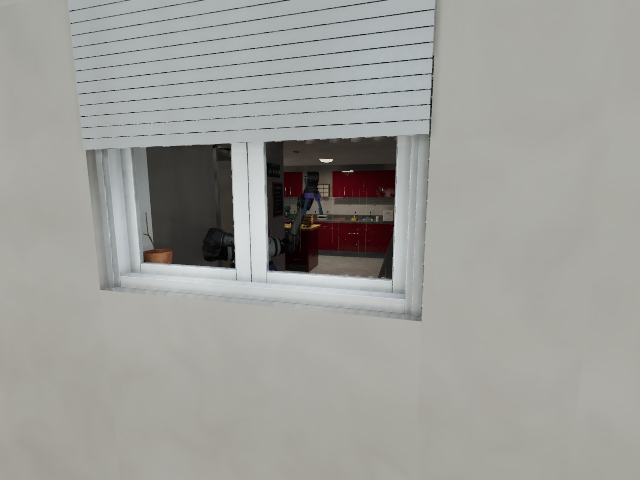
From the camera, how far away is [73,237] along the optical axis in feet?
4.31

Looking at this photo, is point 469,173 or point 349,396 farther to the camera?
point 349,396

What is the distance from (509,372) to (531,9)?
98.0cm

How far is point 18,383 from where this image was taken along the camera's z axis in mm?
1534

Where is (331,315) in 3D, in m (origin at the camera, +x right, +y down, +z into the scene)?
(0.038, 0.251, 1.067)

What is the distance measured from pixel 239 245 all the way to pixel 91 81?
794mm

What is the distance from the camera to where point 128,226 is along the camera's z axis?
4.498 ft

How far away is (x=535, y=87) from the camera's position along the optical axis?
0.83 metres

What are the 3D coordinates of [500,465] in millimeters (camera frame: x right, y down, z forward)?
(557, 696, 992)

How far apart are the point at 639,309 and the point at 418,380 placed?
0.61 m

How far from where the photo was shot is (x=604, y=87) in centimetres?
79.2

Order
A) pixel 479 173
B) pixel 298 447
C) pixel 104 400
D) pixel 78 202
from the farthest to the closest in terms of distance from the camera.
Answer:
1. pixel 104 400
2. pixel 78 202
3. pixel 298 447
4. pixel 479 173

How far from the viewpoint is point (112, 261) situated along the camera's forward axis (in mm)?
1331

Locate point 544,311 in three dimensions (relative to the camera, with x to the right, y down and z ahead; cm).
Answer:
(62.8, 20.0, 89.8)

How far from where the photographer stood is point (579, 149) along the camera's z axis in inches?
32.42

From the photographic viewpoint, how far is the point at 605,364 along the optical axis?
2.880 ft

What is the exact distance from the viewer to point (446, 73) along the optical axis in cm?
87.7

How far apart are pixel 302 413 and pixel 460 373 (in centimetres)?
56.1

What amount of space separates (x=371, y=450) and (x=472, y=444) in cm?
32.5

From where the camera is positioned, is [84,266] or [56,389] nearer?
[84,266]

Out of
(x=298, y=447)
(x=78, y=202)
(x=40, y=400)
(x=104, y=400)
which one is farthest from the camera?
(x=40, y=400)

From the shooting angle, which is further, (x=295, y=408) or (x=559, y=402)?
(x=295, y=408)

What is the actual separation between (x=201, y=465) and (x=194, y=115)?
1.36 m
